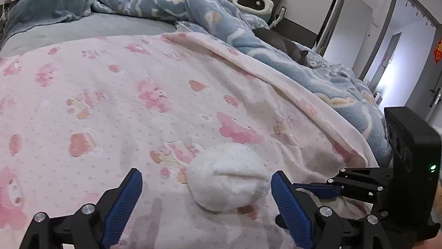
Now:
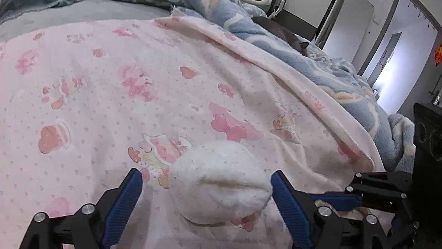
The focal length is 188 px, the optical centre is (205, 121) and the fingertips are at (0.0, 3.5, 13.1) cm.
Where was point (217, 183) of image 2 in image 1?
[227, 174]
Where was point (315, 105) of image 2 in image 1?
[310, 111]
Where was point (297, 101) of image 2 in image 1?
[294, 108]
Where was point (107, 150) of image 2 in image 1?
[133, 154]
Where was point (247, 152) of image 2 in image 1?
[251, 151]
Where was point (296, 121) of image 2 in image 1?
[294, 126]
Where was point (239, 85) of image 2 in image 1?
[242, 96]
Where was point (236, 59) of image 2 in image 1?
[239, 72]
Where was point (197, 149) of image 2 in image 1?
[209, 149]
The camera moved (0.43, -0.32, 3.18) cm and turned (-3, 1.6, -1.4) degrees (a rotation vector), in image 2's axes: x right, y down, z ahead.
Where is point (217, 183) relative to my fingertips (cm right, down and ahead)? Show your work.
Same point in image 1: (227, 174)
Lens distortion: small
Without the rotation = (227, 174) rotated by (3, -1.6, 1.4) degrees = (220, 164)
Shift in y = 164 - 183 = -19 px
Pixels from centre = 164 - 121 = 43 px
Depth = (focal length · move down - pixels from centre · move ahead) / shift = (188 · (-0.32) - 43 · 3.18) / (-19) = (-60.16 - 136.74) / (-19) = -196.9 / (-19) = 10.4 cm
Right of the camera = (x - centre x) · depth / focal length = (217 - 205) · 10.4 / 188 = 0.7 cm
Down from the camera = (y - centre y) · depth / focal length = (183 - 121) · 10.4 / 188 = 3.4 cm
Offset = (right, down, depth) - fingertips = (0.7, 3.4, 10.4) - (0.0, 3.5, 13.1) = (0.7, -0.1, -2.7) cm
Would closing now pinch that exact spot? maybe
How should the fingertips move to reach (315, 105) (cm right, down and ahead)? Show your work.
Same point in image 1: (310, 111)
Lens distortion: large, but it has little effect on this depth
Without the rotation = (310, 111) rotated by (3, -1.6, 1.4) degrees = (304, 104)
Shift in x = 304 - 315 = -11 px
Pixels from centre = 304 - 205 = 99 px
Depth = (focal length · move right - pixels from centre · move ahead) / shift = (188 · 0.43 - 99 · 3.18) / (-11) = (80.84 - 314.82) / (-11) = -233.98 / (-11) = 21.3 cm
Right of the camera ≈ 14.3 cm
Down from the camera ≈ -2.1 cm
Offset = (right, down, depth) - fingertips = (14.3, -2.1, 21.3) - (0.0, 3.5, 13.1) = (14.3, -5.6, 8.2) cm
Would closing now pinch that exact spot? no
